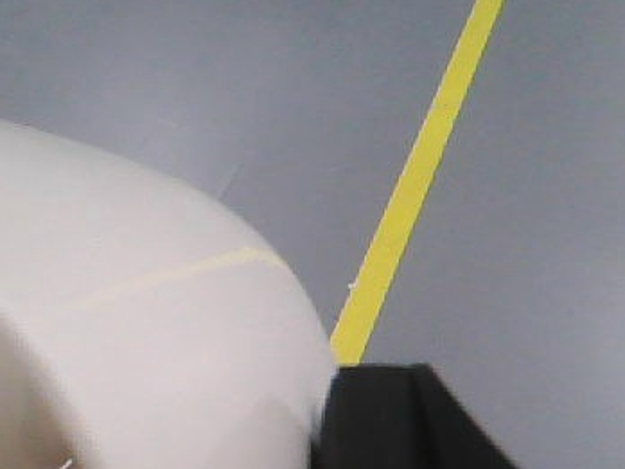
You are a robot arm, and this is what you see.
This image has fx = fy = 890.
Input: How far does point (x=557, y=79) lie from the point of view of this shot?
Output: 1635 millimetres
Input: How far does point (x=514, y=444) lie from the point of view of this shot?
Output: 1193 millimetres
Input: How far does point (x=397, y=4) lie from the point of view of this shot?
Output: 1800 millimetres
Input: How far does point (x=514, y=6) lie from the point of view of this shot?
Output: 1779 millimetres
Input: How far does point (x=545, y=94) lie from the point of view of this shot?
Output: 1613 millimetres
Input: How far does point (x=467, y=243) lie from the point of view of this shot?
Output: 1409 millimetres
